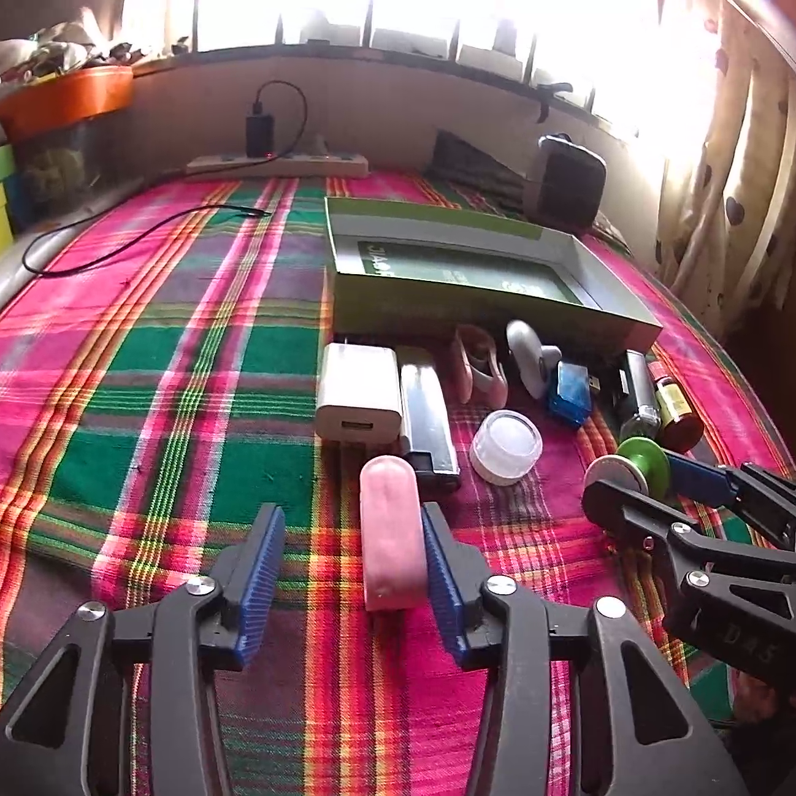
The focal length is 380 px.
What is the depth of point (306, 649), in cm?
9.9
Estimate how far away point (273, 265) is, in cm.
24.8
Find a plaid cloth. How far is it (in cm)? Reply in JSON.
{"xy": [114, 434], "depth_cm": 14.4}
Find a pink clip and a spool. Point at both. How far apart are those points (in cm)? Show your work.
Pink clip: at (394, 554), depth ≈ 10.0 cm
Spool: at (642, 479), depth ≈ 11.1 cm
Offset across the image ≈ 10.1 cm
Depth offset = 11.1 − 10.0 = 1.1 cm
Straight-line distance = √(offset across the image² + depth offset²) = √(10.1² + 1.1²) = 10.2 cm
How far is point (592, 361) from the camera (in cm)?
21.2
